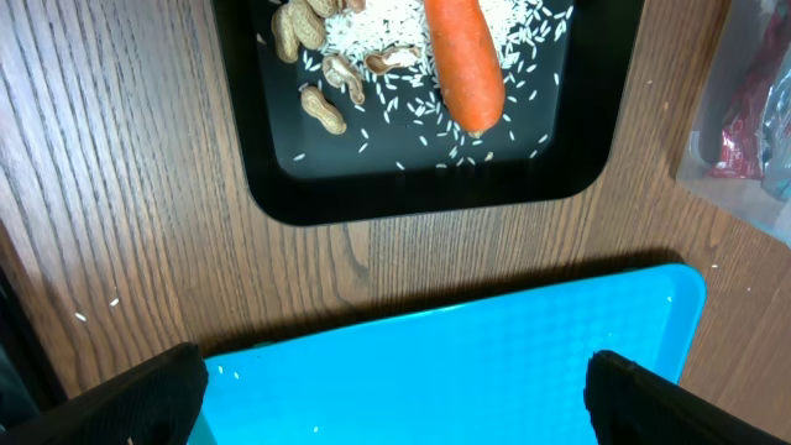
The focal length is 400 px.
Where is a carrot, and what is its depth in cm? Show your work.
Position in the image: (465, 53)
Edge pixels: (438, 70), (497, 58)
Size in pixels = sqrt((497 - 438)**2 + (70 - 58)**2) = 60 px
Physical size ~ 2.9 cm
Depth = focal length * physical size / size in pixels = 400 * 2.9 / 60 = 19.3 cm
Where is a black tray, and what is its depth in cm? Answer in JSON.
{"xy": [350, 186], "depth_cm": 22.9}
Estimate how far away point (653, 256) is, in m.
0.310
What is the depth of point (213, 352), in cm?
27.1
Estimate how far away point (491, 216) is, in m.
0.265
